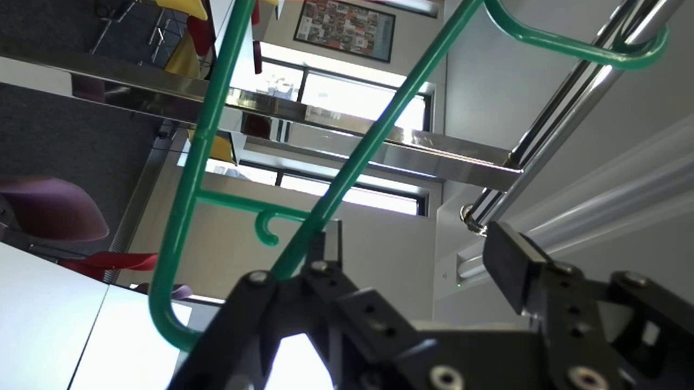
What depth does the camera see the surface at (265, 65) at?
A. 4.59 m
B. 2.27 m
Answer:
A
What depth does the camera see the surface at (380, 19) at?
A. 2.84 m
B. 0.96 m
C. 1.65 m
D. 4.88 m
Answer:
D
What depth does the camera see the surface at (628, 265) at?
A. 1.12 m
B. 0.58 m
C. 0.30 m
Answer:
A
